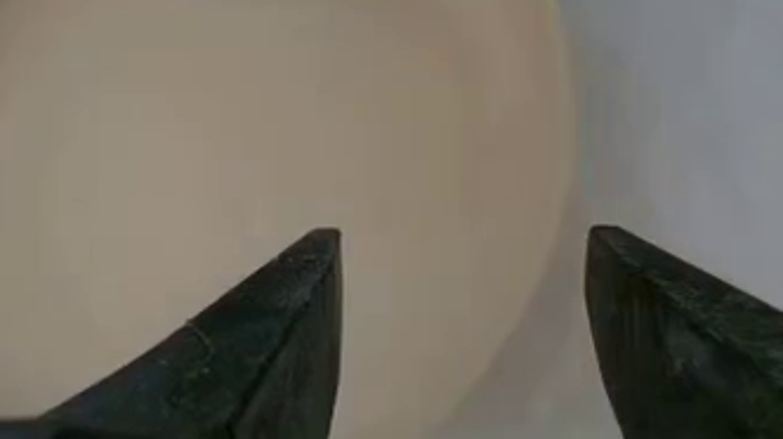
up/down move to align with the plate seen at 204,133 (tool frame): Down: 3.0 centimetres.
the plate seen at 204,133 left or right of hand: Left.
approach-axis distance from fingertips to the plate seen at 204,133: 14.5 centimetres.
